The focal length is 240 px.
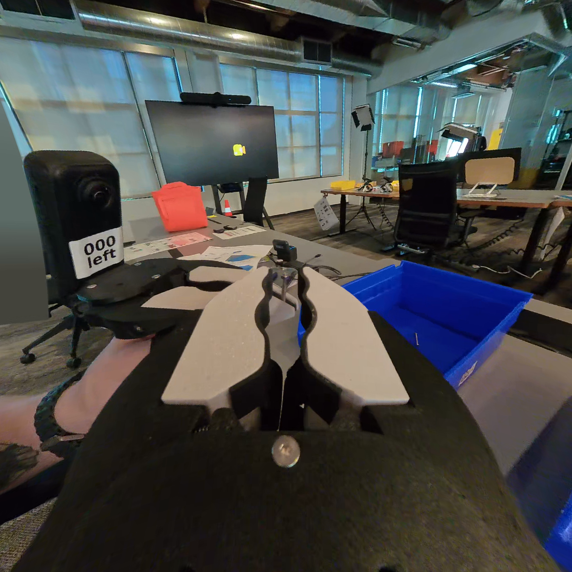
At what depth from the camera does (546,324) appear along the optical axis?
1.475 ft

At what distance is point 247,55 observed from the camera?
3.758 meters

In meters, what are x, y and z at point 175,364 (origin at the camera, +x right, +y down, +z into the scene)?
(-0.033, 0.024, 0.072)

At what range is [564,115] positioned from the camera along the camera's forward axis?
13.744 feet

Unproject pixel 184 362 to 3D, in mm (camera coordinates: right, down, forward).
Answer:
(-31, 23, 73)

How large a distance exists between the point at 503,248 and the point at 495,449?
343.5 cm

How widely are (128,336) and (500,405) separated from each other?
43.1 centimetres

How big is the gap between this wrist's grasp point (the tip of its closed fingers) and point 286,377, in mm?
278

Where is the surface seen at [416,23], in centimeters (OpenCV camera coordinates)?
(189.8, -381.2, 348.7)

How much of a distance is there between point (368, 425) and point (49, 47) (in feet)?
17.984

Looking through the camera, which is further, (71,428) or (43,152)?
(71,428)

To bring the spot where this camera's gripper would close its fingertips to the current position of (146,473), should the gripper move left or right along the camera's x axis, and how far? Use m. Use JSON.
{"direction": "left", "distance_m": 0.027}

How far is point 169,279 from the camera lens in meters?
0.183

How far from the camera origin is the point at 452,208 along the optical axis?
5.809ft

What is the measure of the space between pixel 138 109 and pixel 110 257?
515.3 cm

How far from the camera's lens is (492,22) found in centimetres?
351.1

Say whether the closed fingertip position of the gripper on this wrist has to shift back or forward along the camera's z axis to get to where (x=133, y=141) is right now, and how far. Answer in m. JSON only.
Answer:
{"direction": "forward", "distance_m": 3.819}

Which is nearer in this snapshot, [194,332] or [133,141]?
[194,332]

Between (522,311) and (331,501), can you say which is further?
(522,311)

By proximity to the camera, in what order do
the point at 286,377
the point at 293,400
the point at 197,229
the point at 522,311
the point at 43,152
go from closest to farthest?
the point at 43,152
the point at 293,400
the point at 286,377
the point at 522,311
the point at 197,229

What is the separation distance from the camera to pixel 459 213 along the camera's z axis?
6.160 feet

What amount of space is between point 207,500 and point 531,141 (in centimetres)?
711.6

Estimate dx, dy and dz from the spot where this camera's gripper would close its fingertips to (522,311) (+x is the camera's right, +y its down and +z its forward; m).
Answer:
(0.482, 0.061, 0.343)

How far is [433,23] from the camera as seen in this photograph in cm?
365.7

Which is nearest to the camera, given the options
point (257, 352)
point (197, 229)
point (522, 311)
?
point (257, 352)

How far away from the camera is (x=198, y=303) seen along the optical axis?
14.5 cm

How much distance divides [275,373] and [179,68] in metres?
5.355
